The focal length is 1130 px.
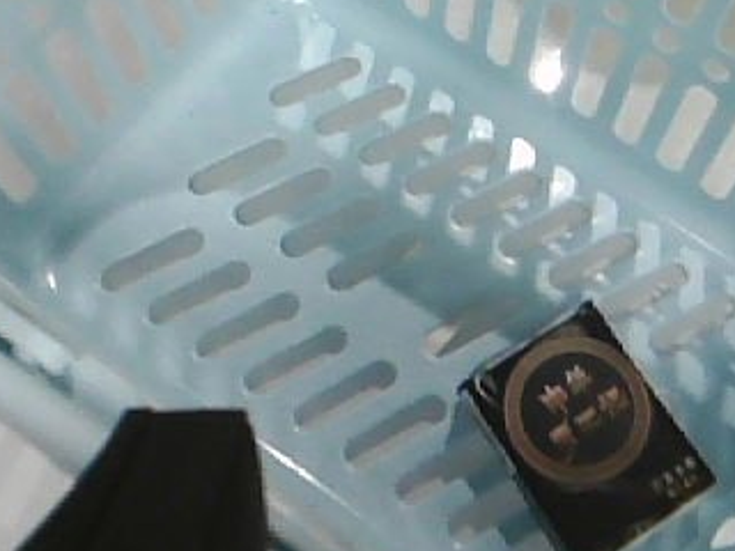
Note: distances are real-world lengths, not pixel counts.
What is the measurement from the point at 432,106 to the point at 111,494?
354 millimetres

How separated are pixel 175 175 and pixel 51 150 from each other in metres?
0.048

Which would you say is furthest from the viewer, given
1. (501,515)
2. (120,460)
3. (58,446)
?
(501,515)

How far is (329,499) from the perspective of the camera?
1.279 ft

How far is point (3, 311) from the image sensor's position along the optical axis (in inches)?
9.04

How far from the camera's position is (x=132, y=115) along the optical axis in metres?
0.427

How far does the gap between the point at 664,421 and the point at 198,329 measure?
0.542ft

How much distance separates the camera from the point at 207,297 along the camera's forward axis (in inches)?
16.39

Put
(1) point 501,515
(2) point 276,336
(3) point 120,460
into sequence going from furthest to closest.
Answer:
(2) point 276,336
(1) point 501,515
(3) point 120,460

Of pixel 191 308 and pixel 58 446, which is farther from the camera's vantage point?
pixel 191 308

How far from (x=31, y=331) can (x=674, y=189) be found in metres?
0.259

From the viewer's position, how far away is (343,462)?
395mm

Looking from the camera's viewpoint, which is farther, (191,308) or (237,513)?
(191,308)

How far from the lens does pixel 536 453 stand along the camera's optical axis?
0.366m

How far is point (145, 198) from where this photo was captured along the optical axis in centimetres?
42.9

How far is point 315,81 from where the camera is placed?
446 mm

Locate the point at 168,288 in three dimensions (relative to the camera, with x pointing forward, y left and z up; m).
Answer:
(0.418, 0.071, -0.004)

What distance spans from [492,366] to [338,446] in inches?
2.43

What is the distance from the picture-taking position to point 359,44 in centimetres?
45.1

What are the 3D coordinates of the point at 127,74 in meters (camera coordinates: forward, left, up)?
(0.413, 0.086, 0.072)

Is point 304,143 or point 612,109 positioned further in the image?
point 304,143

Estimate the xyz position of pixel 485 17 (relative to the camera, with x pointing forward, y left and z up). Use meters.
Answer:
(0.404, -0.043, 0.094)

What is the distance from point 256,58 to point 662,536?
234 millimetres
